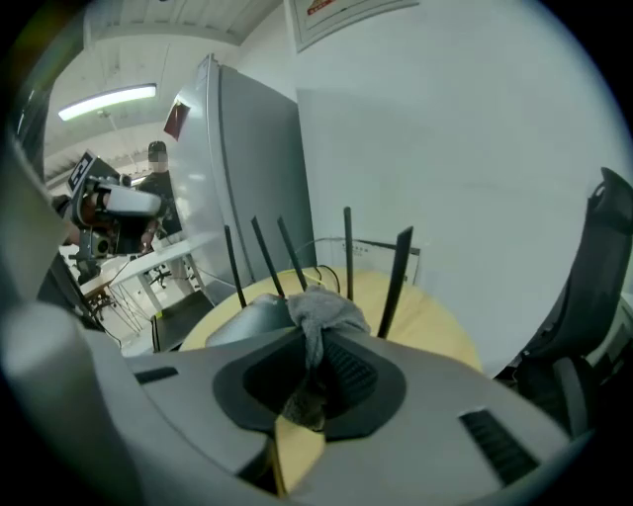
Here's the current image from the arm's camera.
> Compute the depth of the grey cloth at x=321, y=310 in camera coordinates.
around 10.0 cm
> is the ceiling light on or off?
the ceiling light is on.
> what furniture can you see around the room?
a round table, a white table, a black chair, a tall grey cabinet
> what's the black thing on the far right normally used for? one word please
sitting
